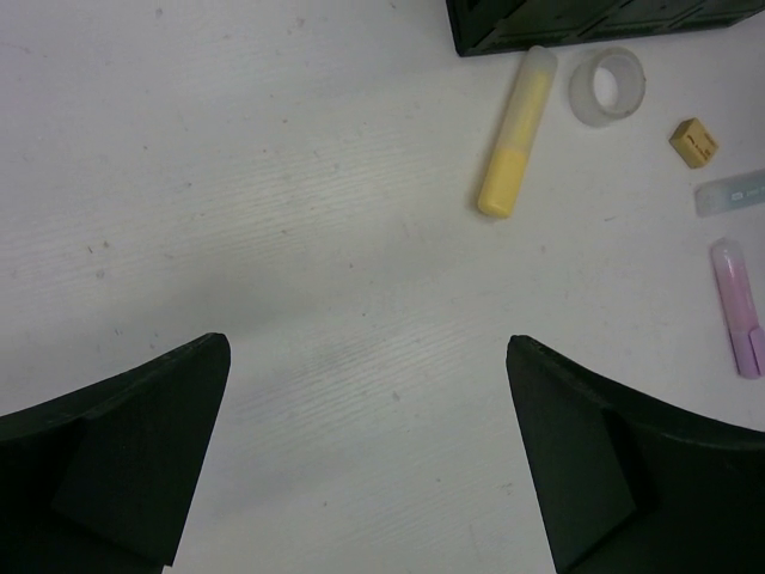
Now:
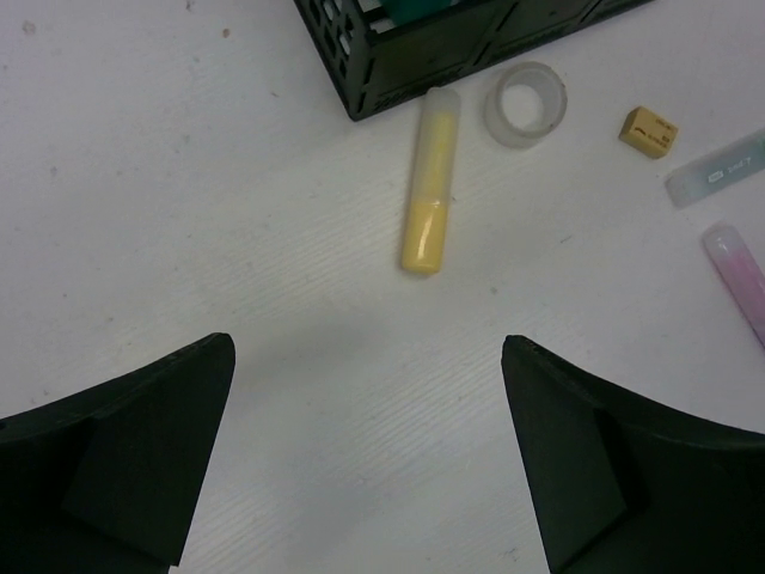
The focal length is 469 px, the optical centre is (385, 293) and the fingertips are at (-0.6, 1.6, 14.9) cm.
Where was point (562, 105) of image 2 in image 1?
[639, 97]
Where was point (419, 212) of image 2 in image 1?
[504, 159]
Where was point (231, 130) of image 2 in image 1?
[345, 28]
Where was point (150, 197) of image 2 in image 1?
[253, 71]
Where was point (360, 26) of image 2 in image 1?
out of view
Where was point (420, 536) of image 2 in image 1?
[434, 458]
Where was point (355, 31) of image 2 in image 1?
out of view
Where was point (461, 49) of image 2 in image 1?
[579, 16]
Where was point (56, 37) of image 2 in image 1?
out of view
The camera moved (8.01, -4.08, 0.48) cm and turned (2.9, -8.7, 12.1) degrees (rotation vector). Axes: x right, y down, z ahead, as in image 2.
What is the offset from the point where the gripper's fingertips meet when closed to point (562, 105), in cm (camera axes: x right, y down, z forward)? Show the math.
Same point in image 1: (639, 97)
Lens distortion: small
Without the rotation = (639, 97) rotated by (-2.9, 8.7, -12.1) degrees = (682, 48)
Parallax in x = 682 - 562 = 120 px
Pixels from centre = 682 - 385 = 297 px
Depth = (focal length * move right - pixels from centre * move ahead) / parallax = (469 * 8.01 - 297 * 0.48) / 120 = (3756.69 - 142.56) / 120 = 3614.13 / 120 = 30.1 cm
Right of the camera = (x - centre x) * depth / focal length = (562 - 385) * 30.1 / 469 = 11.4 cm
Down from the camera = (y - centre y) * depth / focal length = (105 - 293) * 30.1 / 469 = -12.1 cm
Offset = (right, down, depth) - fingertips = (11.4, -12.1, 30.1) - (-0.6, 1.6, 14.9) = (12.0, -13.7, 15.2) cm
Between the fingers? no
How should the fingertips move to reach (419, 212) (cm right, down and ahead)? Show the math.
Same point in image 1: (504, 159)
Lens distortion: small
Without the rotation = (504, 159) rotated by (-2.9, 8.7, -12.1) degrees = (550, 148)
Parallax in x = 550 - 419 = 131 px
Pixels from centre = 550 - 385 = 165 px
Depth = (focal length * move right - pixels from centre * move ahead) / parallax = (469 * 8.01 - 165 * 0.48) / 131 = (3756.69 - 79.2) / 131 = 3677.49 / 131 = 28.1 cm
Right of the camera = (x - centre x) * depth / focal length = (419 - 385) * 28.1 / 469 = 2.0 cm
Down from the camera = (y - centre y) * depth / focal length = (212 - 293) * 28.1 / 469 = -4.9 cm
Offset = (right, down, depth) - fingertips = (2.0, -4.9, 28.1) - (-0.6, 1.6, 14.9) = (2.6, -6.5, 13.2) cm
Between the fingers? no
